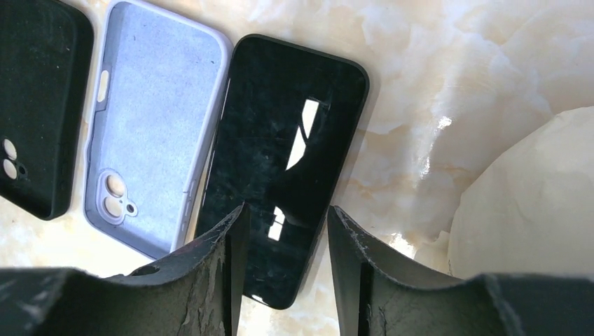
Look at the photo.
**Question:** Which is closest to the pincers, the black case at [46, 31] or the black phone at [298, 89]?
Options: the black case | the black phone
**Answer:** the black phone

